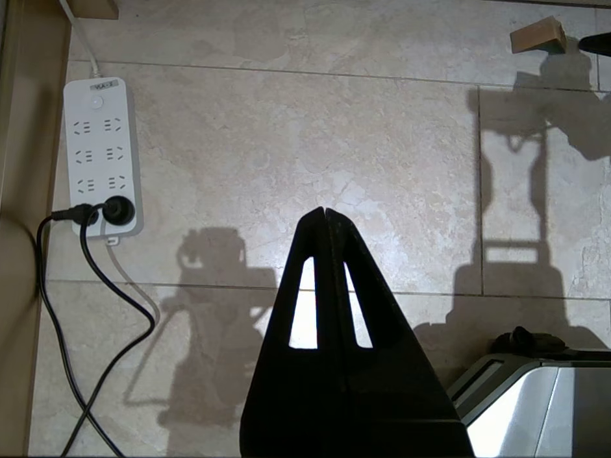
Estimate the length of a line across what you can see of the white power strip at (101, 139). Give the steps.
Real size ≈ 23.0 cm
Edge pixels: (97, 79), (108, 240)
Apparent size = √((108 - 97)² + (240 - 79)²) = 161 px
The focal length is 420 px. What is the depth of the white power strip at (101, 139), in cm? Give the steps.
Depth = focal length · real size / apparent size = 420 · 23.0 / 161 = 60.0 cm
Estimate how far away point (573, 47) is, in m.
0.675
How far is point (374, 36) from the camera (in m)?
0.659
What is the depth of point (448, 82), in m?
0.658
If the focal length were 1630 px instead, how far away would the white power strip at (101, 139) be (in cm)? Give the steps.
Depth = focal length · real size / apparent size = 1630 · 23.0 / 161 = 232.9 cm
